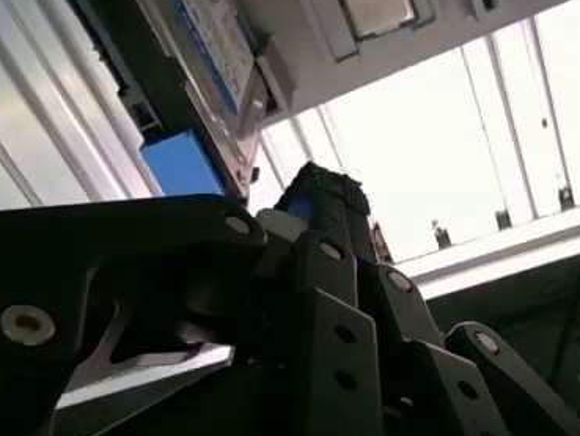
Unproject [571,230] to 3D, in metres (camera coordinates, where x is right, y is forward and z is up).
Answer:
(0.183, 0.404, -0.008)

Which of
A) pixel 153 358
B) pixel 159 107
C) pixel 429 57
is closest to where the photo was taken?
pixel 153 358

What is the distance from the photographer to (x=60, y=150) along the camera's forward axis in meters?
0.390

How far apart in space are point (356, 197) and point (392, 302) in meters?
0.049

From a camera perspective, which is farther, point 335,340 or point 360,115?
point 360,115

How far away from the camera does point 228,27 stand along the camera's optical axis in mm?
286

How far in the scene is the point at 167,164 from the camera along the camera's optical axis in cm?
21.4

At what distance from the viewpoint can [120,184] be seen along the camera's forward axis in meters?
0.401

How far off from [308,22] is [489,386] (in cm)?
26.2

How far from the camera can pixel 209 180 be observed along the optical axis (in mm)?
215

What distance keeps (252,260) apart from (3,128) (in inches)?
12.75

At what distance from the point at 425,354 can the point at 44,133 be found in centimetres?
33.8

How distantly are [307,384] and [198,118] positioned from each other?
0.144 m

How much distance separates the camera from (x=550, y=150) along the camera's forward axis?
1.239 ft

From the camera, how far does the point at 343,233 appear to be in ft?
0.470

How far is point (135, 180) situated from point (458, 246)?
214 mm

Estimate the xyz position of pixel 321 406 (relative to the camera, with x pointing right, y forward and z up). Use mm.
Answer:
(4, 78, -24)

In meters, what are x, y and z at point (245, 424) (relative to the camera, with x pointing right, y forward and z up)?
(-0.006, 0.080, -0.027)

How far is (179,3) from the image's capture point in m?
0.229

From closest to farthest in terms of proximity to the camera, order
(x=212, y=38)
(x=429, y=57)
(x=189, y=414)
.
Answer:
(x=189, y=414) → (x=212, y=38) → (x=429, y=57)

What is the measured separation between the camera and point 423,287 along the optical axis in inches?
16.86

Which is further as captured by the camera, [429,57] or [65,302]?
[429,57]
